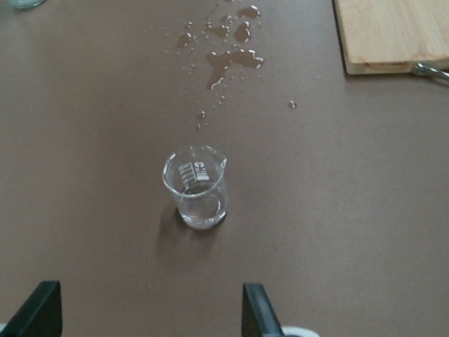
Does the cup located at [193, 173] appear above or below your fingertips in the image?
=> Above
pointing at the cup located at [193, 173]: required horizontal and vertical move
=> Right by 2.4 centimetres / up by 1.8 centimetres
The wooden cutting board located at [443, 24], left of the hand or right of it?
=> Right
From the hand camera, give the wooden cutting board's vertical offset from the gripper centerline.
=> Up by 16.1 centimetres
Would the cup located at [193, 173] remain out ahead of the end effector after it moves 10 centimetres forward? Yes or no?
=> Yes
